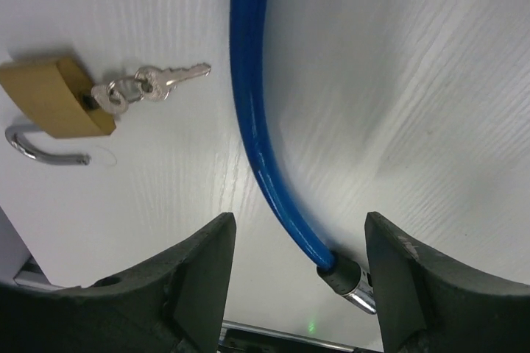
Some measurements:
The key at pixel (162, 80) lies at roughly 13.6 cm from the camera.
The gap between the jaw tips and the brass padlock is about 12.1 cm.
The lateral move that lines the hand up with the key at pixel (162, 80) is 5.9 cm to the left.
